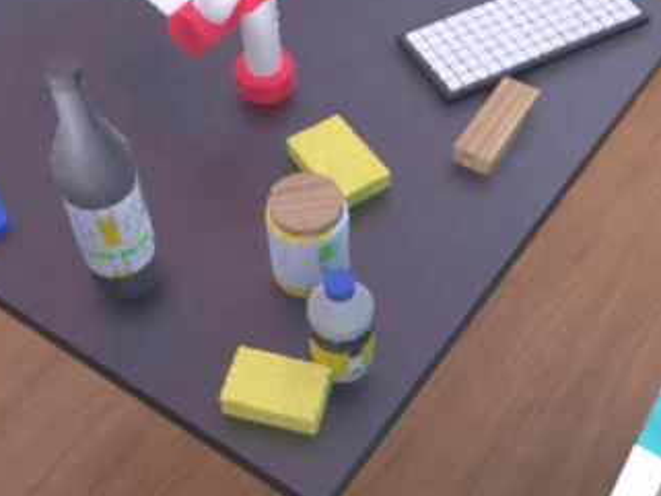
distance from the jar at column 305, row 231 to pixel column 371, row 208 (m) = 0.18
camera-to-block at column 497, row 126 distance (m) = 1.24
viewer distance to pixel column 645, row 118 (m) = 2.54
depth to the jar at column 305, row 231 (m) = 1.04
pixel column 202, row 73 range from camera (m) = 1.34
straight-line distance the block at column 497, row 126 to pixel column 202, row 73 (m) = 0.38
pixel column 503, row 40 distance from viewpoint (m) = 1.34
